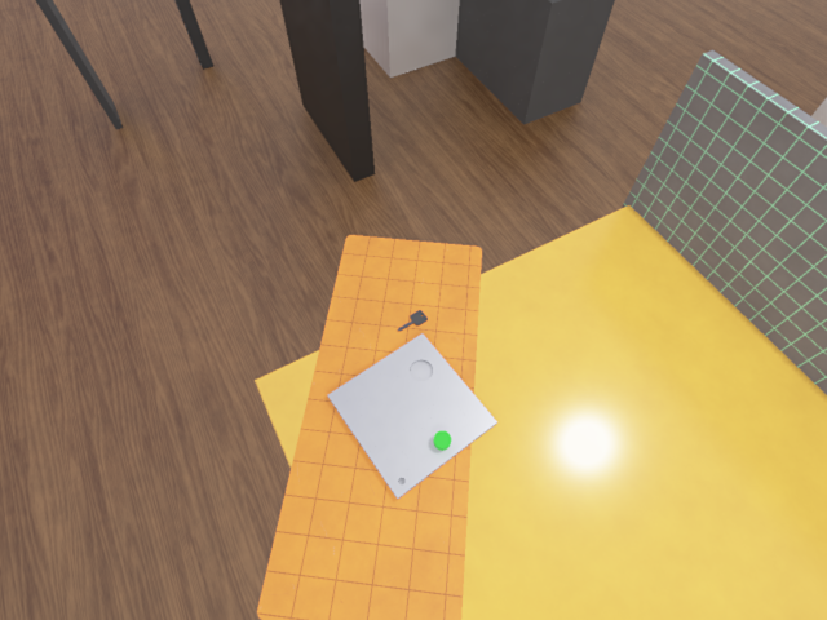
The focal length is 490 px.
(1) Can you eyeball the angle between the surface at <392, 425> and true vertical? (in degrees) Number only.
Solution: 90
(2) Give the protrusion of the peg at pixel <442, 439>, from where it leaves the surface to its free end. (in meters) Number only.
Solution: 0.01
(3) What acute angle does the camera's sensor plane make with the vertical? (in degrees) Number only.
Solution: 59
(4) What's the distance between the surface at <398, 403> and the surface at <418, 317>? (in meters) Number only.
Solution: 0.15
